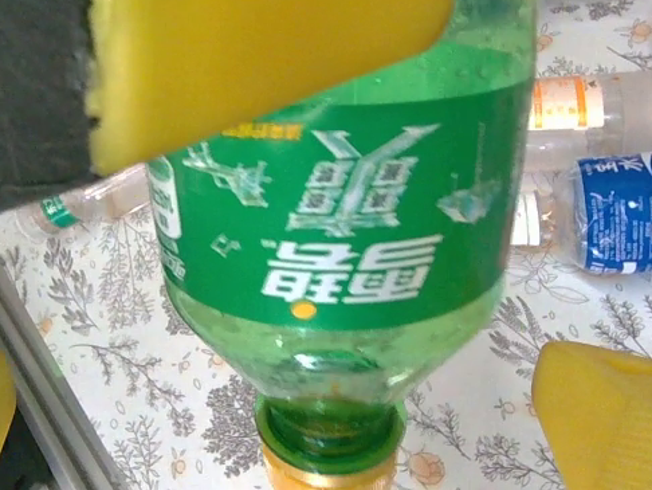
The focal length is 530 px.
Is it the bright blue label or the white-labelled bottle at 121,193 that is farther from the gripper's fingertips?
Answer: white-labelled bottle
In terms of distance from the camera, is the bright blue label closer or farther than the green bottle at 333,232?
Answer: farther
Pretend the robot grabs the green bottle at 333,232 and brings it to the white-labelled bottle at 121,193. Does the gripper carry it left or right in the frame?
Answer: left
